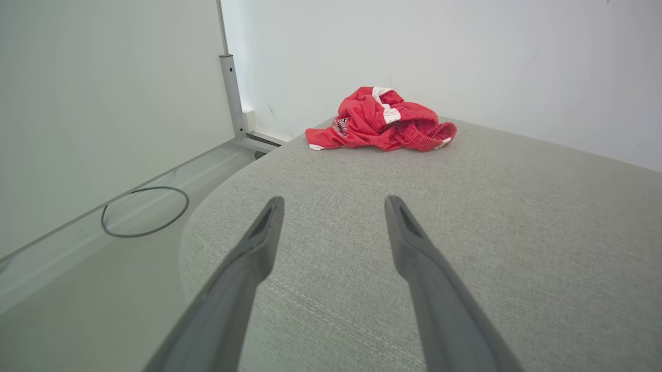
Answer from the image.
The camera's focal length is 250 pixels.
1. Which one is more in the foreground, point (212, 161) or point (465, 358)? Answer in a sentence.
Point (465, 358) is nearer the lens.
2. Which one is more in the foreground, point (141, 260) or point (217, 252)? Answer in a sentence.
Point (217, 252) is nearer the lens.
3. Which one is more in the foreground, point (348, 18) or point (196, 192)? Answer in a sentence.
Point (348, 18) is nearer the lens.
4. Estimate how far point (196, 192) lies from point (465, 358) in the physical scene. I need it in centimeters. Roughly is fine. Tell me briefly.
roughly 96 centimeters
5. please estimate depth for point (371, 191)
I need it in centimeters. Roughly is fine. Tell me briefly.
29 centimeters or so.
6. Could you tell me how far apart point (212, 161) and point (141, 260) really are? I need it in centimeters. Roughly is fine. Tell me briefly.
Around 48 centimeters, point to point.
